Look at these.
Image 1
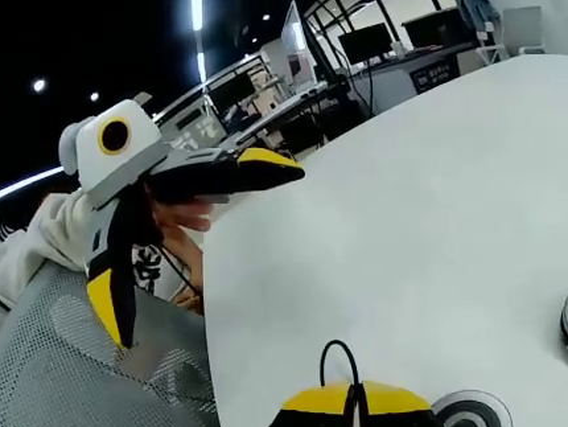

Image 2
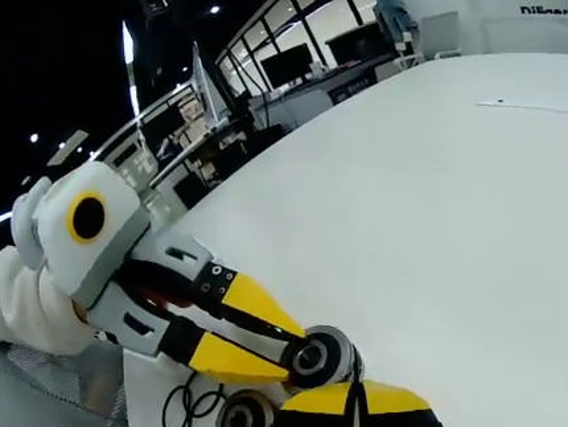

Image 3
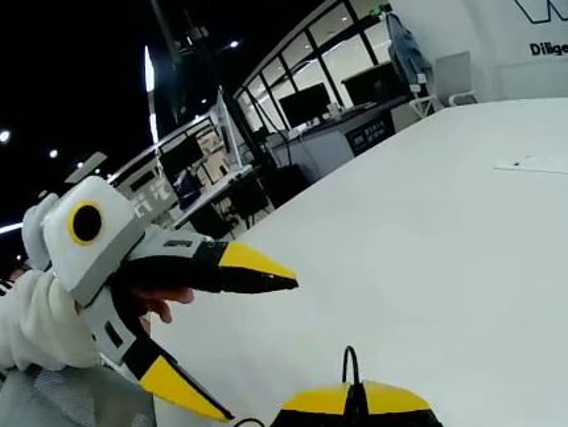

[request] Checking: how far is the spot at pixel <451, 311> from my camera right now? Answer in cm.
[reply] 17.7cm
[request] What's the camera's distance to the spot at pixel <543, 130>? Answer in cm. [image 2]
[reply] 18.8cm
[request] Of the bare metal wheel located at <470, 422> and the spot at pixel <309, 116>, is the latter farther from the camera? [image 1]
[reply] yep
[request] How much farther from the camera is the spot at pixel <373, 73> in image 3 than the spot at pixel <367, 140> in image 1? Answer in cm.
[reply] 247.3cm
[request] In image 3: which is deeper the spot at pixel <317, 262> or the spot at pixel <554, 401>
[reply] the spot at pixel <317, 262>
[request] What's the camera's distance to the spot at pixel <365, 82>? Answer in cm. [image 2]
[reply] 206.1cm
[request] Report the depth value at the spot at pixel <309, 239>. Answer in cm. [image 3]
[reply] 43.1cm
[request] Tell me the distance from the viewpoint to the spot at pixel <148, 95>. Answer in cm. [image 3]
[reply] 369.0cm
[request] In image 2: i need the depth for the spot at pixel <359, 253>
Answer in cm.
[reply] 19.4cm
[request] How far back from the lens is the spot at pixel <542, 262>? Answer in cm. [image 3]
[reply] 15.4cm
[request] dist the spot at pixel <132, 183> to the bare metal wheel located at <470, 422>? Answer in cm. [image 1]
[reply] 26.0cm
